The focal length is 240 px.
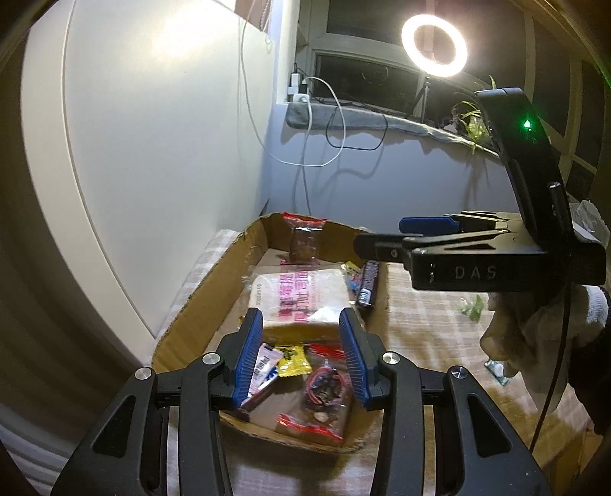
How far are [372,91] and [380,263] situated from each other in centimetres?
135.5

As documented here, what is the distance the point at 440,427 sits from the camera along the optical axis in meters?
0.053

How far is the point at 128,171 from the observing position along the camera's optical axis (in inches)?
6.40

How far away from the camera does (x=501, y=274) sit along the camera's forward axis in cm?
7.7

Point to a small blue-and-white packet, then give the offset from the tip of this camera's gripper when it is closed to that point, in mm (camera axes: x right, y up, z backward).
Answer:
(263, 368), offset (-32, -63, -52)

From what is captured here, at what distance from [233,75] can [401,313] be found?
0.466 metres

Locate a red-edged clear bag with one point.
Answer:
(303,240)

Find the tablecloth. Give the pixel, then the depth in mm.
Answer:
(420, 324), 264 mm

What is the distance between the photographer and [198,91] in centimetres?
23.5

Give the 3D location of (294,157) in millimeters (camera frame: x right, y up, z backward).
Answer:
(-23, 304, -696)

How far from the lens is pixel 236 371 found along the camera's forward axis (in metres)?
0.074

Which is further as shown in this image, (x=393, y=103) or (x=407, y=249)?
(x=393, y=103)

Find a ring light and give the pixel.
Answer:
(435,45)

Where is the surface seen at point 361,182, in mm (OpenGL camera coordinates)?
(194, 232, -719)

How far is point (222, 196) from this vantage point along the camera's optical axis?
40.3 cm

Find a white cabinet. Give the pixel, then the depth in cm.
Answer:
[152, 152], 19.1 cm

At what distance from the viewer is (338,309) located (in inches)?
8.59

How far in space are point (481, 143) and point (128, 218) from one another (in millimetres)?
930

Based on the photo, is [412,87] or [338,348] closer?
[338,348]

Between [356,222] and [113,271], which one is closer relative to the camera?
[113,271]

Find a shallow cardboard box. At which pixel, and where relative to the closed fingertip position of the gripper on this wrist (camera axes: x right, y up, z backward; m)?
(198, 309), offset (-0.098, -0.018, -0.074)

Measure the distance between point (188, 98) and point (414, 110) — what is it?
1084 mm

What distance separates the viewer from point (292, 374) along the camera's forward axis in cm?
18.0
